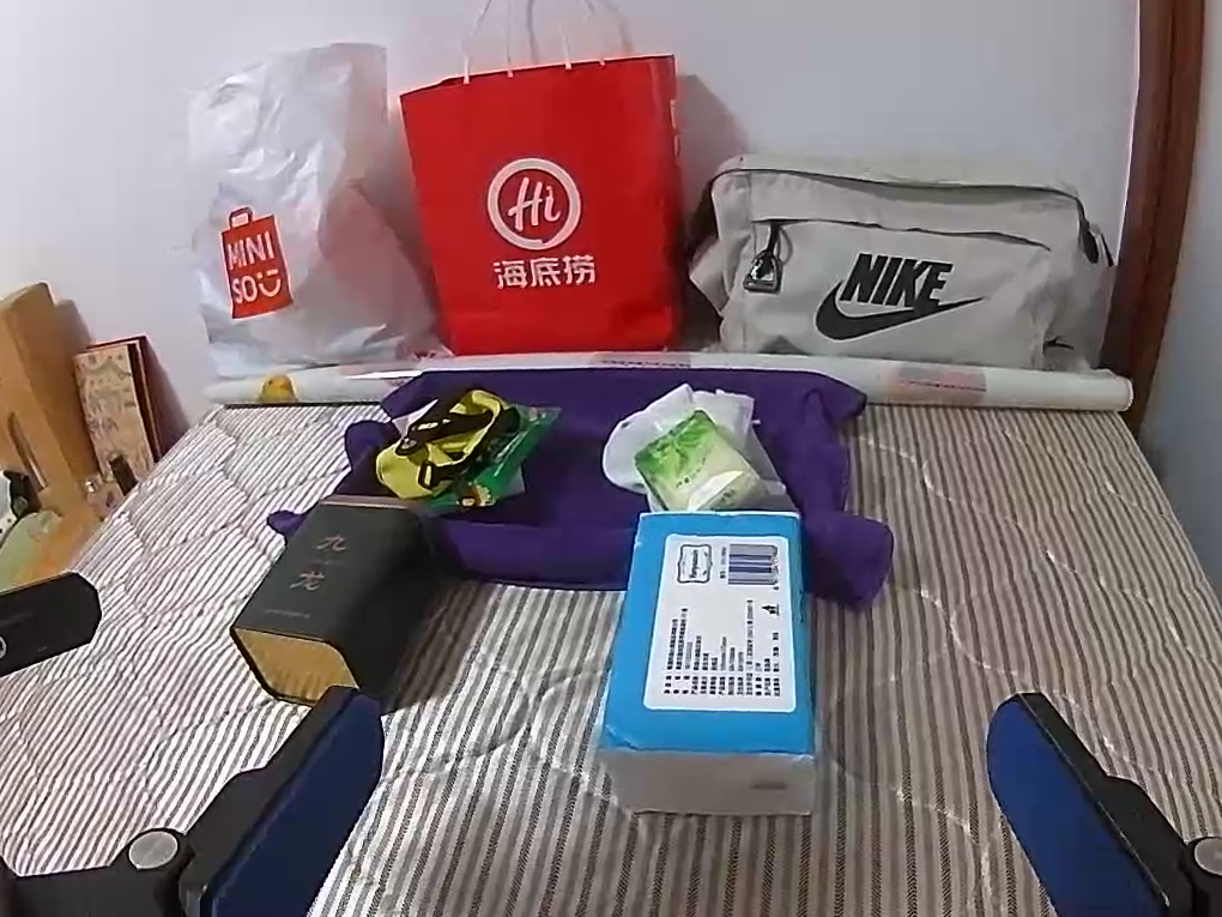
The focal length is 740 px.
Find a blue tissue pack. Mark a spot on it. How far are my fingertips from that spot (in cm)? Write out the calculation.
Where the fingertips would meet: pixel (693, 690), depth ≈ 12.9 cm
Blue tissue pack: pixel (707, 695), depth ≈ 30.7 cm
Forward = object depth - fingertip depth = 30.7 - 12.9 = 17.8 cm
Right of the fingertips ≈ 0.8 cm
Down from the fingertips ≈ 5.3 cm
Distance = √(forward² + right² + down²) = √(17.8² + 0.8² + 5.3²) = 18.6 cm
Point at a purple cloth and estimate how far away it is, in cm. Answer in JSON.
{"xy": [567, 532], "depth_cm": 43.9}
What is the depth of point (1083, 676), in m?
0.368
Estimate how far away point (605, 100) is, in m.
0.555
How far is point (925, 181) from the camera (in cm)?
57.6
